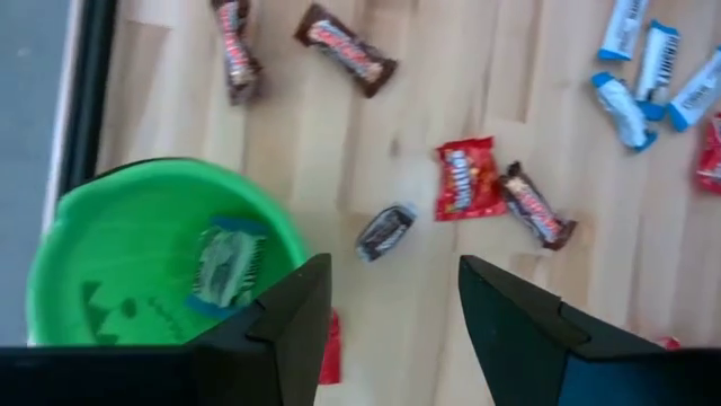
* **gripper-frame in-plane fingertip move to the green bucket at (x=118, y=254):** left: 7.4 inches, down: 2.6 inches
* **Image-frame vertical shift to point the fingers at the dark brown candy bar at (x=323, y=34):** up
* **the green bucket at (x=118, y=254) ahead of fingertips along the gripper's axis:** 5.4 inches
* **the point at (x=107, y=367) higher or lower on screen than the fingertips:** lower
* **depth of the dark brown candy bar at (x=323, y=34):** 12.8 inches
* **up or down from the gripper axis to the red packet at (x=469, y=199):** down
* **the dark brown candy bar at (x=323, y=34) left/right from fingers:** left: 1.8 inches
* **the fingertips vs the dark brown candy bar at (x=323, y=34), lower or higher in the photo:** lower
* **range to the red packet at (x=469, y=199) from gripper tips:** 10.1 inches
